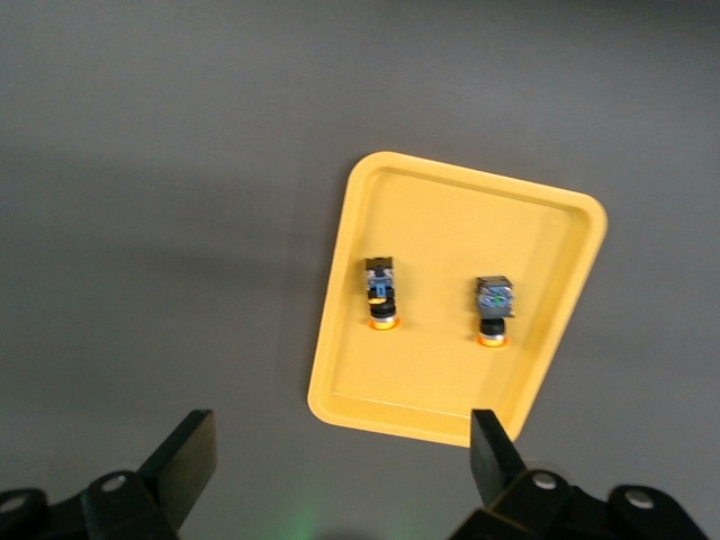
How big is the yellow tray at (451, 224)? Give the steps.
Real size ≈ 26.3 cm
Edge pixels: (329, 281), (564, 328)
Size in the image = √((564 − 329)² + (328 − 281)²) = 240 px
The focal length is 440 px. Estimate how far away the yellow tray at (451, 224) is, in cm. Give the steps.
Depth = focal length × real size / size in the image = 440 × 26.3 / 240 = 48.2 cm
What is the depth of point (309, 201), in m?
0.46
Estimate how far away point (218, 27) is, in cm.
40.6
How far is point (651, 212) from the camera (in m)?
0.46
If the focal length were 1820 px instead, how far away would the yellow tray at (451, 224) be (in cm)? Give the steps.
Depth = focal length × real size / size in the image = 1820 × 26.3 / 240 = 199.4 cm
